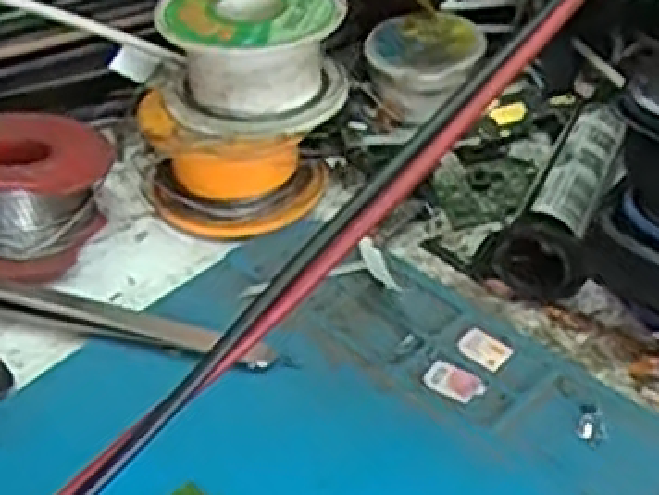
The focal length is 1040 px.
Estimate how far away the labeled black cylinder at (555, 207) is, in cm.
28.9
